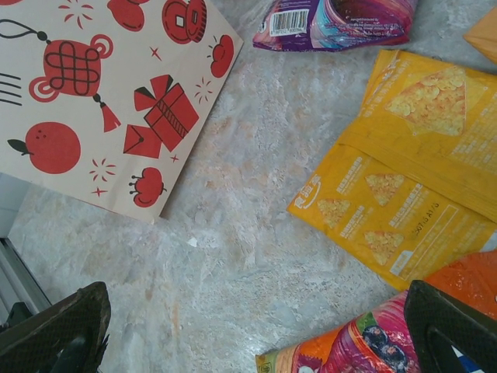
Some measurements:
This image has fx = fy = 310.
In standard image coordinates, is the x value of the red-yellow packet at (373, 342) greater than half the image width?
Yes
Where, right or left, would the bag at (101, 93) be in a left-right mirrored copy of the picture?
Right
